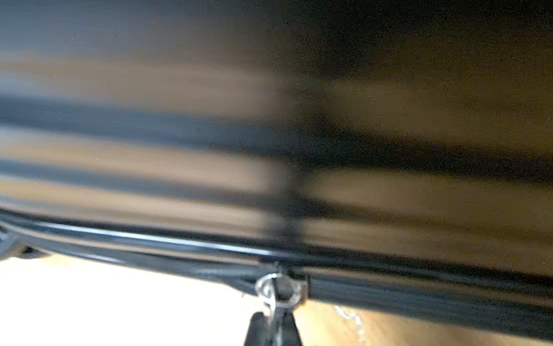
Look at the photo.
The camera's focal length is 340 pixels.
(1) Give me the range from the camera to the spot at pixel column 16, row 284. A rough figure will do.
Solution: approx. 0.20 metres
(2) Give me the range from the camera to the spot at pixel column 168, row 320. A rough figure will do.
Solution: approx. 0.19 metres
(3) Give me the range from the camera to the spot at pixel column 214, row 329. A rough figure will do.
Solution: approx. 0.19 metres
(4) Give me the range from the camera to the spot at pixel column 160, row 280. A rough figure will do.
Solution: approx. 0.19 metres
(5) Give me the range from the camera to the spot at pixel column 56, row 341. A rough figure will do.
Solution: approx. 0.19 metres
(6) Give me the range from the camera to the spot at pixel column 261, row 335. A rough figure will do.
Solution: approx. 0.09 metres
